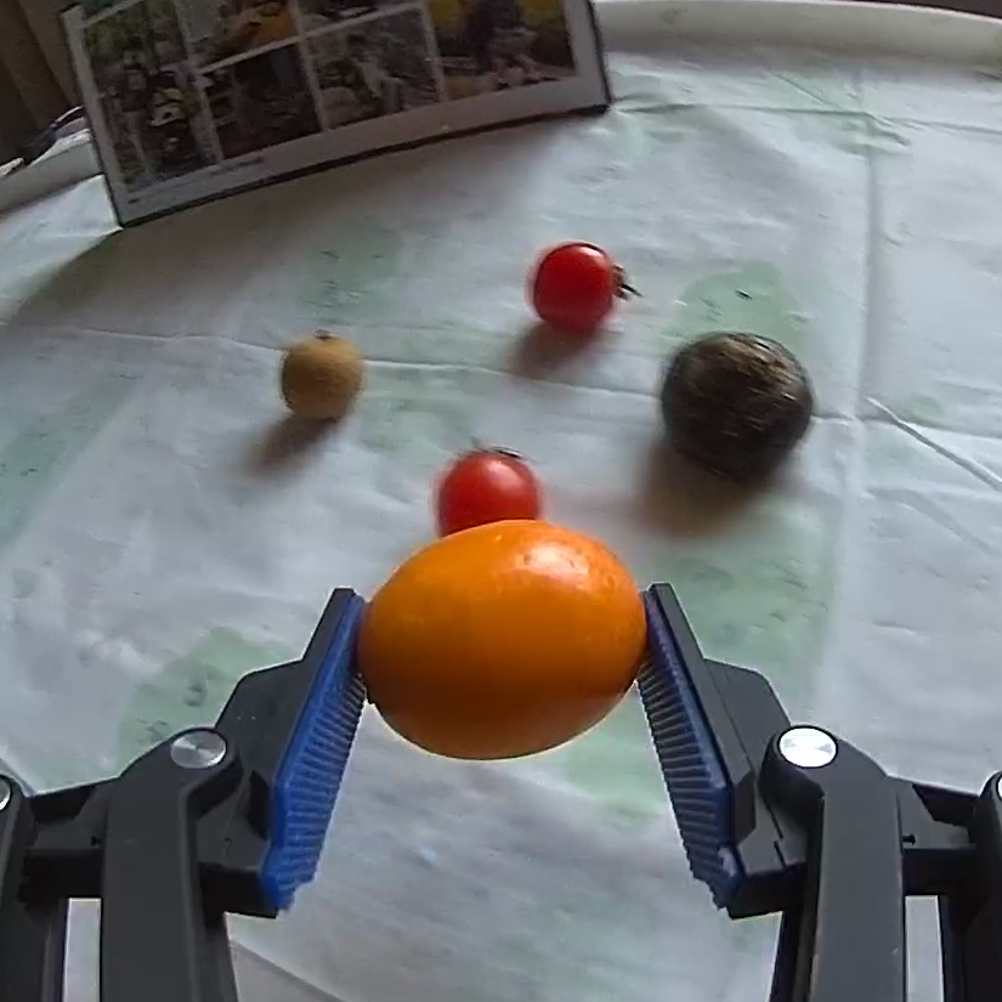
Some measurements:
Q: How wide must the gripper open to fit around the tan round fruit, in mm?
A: I'd estimate 27 mm.
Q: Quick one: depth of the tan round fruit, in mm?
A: 223 mm.
